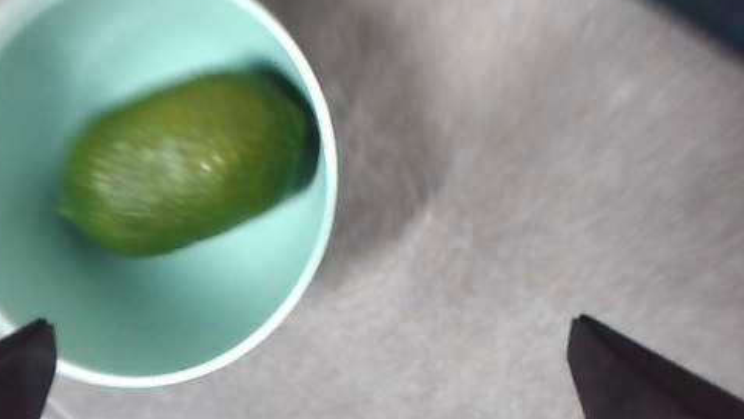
1. Please report the up or down distance, in the wrist camera image, between the gripper's pointing line and the teal bowl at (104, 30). Answer in a sentence.
On the wrist cam picture, the teal bowl is away from where the fingers aim, vertically, by 1.3 in up.
2. what's the side-to-side gap from the fingers to the teal bowl
Answer in a sentence.
I need to move sideways to line up with the teal bowl, and the move is 2.7 in left.
3. How much does the wrist need to advance for the fingertips to be even with the teal bowl? Answer in a sentence.
Counting only the direction the gripper points, the teal bowl is ahead of the jaw tips by 4.9 in.
